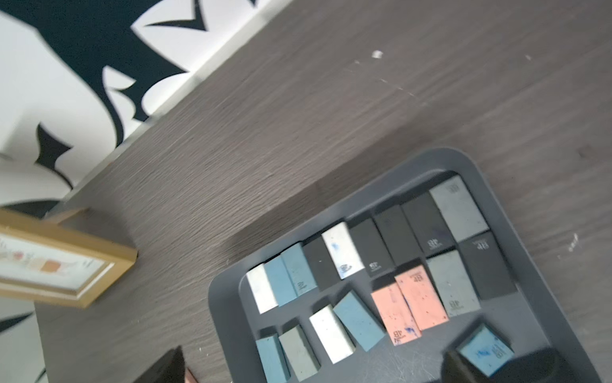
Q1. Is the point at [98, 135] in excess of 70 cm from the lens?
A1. no

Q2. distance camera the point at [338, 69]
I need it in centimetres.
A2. Depth: 28.1 cm.

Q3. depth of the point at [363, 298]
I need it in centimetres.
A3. Looks like 24.4 cm.

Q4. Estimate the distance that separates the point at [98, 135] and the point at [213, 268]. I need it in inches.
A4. Looks like 10.9 in.

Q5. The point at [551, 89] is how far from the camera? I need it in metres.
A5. Close to 0.195 m.

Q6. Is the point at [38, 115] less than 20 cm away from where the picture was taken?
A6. no

